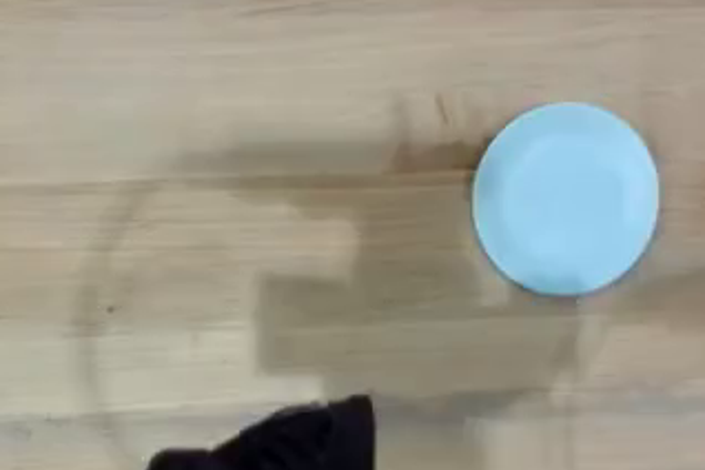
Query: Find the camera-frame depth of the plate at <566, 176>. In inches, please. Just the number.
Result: 19.3
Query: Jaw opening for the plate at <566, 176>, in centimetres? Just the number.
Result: 11.3
